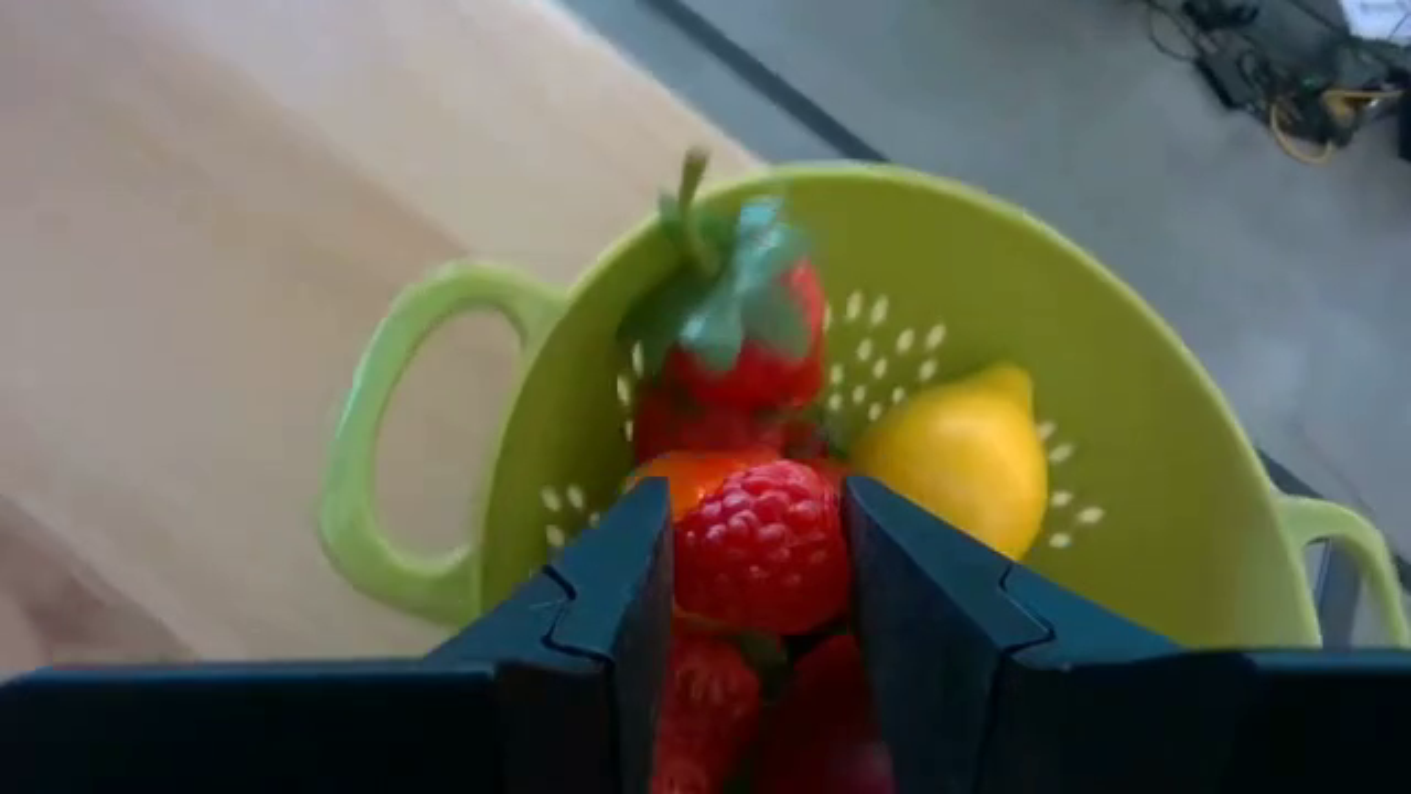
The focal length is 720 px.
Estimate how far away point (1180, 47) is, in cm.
217.6
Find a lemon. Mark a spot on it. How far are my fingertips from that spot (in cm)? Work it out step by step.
Where the fingertips would meet: pixel (770, 514), depth ≈ 10.9 cm
Lemon: pixel (951, 459), depth ≈ 15.1 cm
Forward = object depth - fingertip depth = 15.1 - 10.9 = 4.2 cm
Right of the fingertips ≈ 4.2 cm
Down from the fingertips ≈ -0.4 cm
Distance = sqrt(forward^2 + right^2 + down^2) = sqrt(4.2^2 + 4.2^2 + (-0.4)^2) = 6.0 cm
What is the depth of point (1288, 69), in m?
2.232
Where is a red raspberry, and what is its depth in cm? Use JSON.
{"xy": [759, 541], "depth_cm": 9.8}
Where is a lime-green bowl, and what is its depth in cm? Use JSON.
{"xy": [1059, 287], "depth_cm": 15.5}
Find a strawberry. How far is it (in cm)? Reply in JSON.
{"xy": [739, 331], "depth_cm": 12.2}
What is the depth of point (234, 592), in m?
0.149
